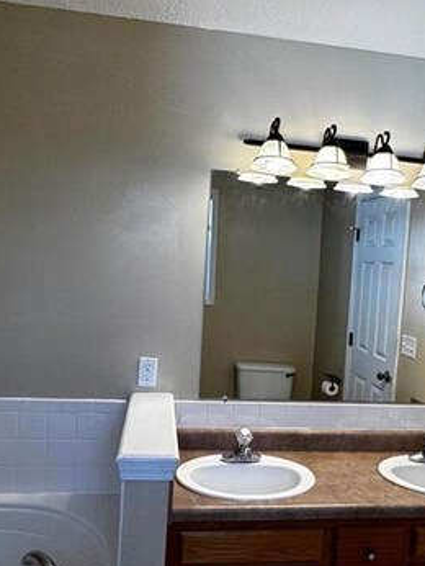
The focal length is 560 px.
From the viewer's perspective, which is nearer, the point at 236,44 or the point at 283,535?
the point at 283,535

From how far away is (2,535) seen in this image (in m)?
2.07

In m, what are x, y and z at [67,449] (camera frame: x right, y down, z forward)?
(-0.56, 0.65, 2.22)

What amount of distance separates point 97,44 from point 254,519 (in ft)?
5.86

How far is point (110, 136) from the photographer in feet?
7.29

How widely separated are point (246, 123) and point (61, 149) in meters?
0.71

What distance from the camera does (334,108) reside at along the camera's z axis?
2.29 metres

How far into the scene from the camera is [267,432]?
2.26 metres

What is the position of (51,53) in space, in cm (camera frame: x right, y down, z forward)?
(-58, -84, 220)

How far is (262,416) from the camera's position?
2292mm

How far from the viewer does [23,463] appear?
220 cm

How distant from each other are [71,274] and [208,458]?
883 mm

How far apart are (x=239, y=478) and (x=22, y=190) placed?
1350 mm

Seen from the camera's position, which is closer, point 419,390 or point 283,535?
point 283,535

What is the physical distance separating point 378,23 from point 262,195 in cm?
74

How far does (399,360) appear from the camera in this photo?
2.34 meters

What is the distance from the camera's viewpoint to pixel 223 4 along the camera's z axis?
2.01m

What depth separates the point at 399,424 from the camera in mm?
2343

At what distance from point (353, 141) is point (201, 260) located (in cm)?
79

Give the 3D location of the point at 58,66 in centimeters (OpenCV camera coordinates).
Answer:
(-56, -79, 220)

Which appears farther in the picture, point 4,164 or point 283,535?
point 4,164
